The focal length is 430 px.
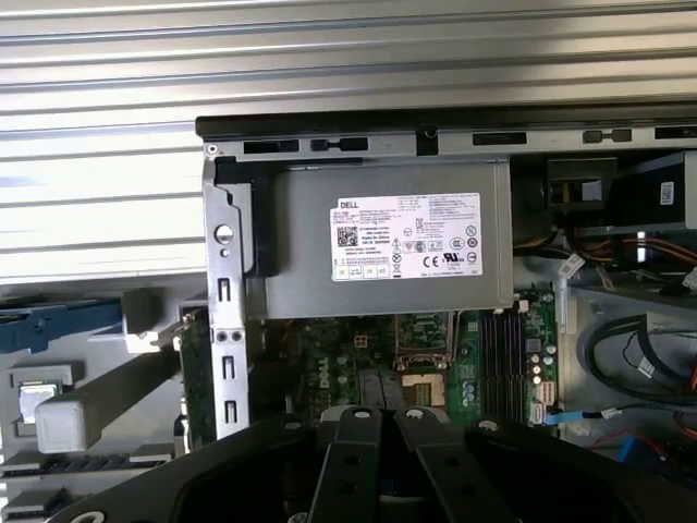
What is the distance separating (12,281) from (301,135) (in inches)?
13.02

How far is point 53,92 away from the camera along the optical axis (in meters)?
0.369

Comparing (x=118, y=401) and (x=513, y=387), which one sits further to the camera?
(x=513, y=387)

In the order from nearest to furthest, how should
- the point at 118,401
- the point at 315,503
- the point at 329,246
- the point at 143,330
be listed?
the point at 315,503 → the point at 329,246 → the point at 118,401 → the point at 143,330

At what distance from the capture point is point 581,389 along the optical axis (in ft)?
1.268

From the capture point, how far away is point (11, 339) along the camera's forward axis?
0.228m

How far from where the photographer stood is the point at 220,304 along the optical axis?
0.684 feet

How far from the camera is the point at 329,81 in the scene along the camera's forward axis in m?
0.368

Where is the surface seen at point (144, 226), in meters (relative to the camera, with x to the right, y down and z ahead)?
(-0.179, -0.036, 0.375)

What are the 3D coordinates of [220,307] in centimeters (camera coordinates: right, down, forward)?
(-6.2, 2.0, 20.8)

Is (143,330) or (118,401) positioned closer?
(118,401)

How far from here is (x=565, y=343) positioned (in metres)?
0.382

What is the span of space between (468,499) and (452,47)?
0.376 metres

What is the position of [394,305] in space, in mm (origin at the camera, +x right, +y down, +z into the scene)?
(24, 20, 225)

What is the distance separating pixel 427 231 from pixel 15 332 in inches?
8.99

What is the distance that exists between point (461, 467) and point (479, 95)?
13.79 inches

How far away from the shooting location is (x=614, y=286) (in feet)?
1.108

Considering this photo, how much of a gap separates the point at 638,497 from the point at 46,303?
1.361 ft

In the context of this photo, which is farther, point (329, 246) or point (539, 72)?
point (539, 72)

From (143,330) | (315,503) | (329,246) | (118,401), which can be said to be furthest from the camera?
(143,330)

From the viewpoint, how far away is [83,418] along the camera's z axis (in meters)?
0.239

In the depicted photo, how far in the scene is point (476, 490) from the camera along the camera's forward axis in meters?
0.079

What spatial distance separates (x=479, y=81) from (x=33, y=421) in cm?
48.2
